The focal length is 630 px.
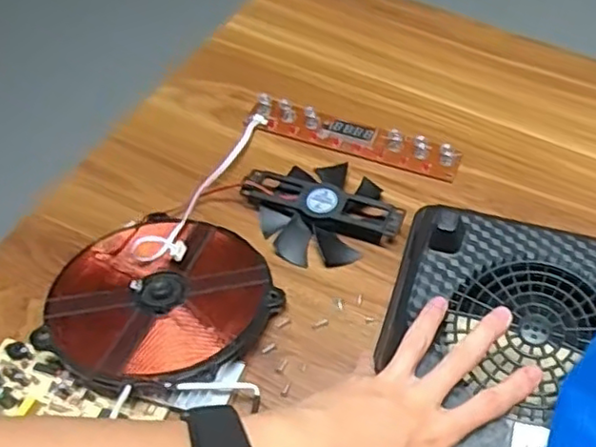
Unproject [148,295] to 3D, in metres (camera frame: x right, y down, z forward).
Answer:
(-0.108, 0.057, 0.503)

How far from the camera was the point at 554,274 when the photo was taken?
1.395 feet

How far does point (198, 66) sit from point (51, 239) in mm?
223

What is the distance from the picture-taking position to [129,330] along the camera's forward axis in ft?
1.584

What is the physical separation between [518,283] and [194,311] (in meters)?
0.240

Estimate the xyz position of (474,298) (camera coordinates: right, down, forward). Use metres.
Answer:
(0.124, 0.053, 0.425)

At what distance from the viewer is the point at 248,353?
0.483m

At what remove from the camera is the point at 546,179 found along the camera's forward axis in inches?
21.82

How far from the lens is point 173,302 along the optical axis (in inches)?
19.60

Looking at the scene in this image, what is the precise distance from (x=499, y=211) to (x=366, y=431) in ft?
0.885

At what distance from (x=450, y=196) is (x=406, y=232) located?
63 millimetres

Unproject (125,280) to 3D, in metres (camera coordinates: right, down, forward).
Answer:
(-0.128, 0.047, 0.520)

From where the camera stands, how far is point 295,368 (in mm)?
476

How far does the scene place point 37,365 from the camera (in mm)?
506

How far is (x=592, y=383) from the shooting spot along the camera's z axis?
0.350m

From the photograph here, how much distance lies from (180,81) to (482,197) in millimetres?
319

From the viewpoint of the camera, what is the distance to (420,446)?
34.2 cm
